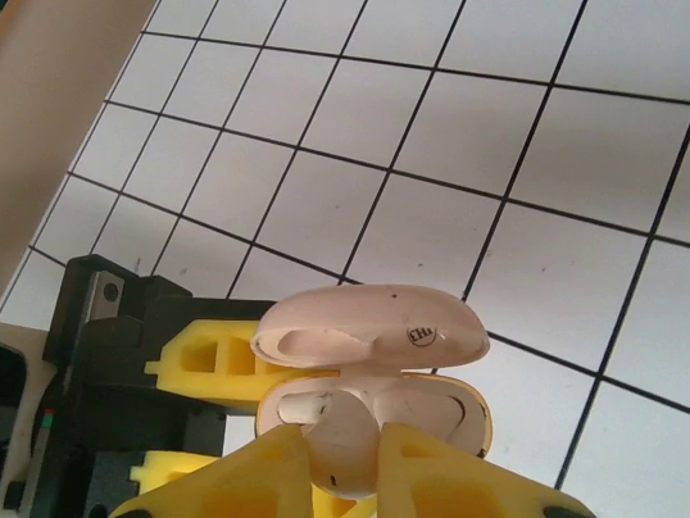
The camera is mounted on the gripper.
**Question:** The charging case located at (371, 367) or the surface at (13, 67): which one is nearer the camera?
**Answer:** Looks like the charging case located at (371, 367).

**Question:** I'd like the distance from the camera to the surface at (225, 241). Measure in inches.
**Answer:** I'd estimate 18.9 in.

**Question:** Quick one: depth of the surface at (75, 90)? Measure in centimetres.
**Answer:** It's about 65.1 cm away.

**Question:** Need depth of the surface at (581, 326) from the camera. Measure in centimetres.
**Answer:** Roughly 34.0 cm from the viewpoint.

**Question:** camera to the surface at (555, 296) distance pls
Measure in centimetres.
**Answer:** It's roughly 35.2 cm from the lens.

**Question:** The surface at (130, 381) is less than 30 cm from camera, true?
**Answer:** Yes

